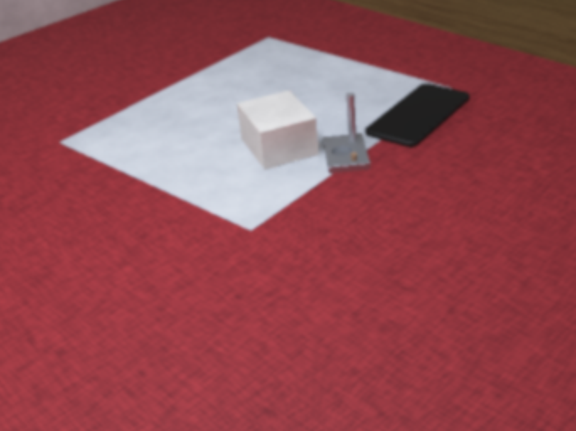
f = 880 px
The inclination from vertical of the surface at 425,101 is 90 deg.
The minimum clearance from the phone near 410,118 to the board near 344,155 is 0.8 centimetres.
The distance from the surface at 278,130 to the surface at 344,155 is 7.9 centimetres.
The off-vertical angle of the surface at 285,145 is 0 deg.
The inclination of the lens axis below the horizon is 34 deg.
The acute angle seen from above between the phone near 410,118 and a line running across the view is 53 deg.
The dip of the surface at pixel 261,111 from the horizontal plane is 0 deg.
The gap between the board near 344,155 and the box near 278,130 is 0.7 centimetres.
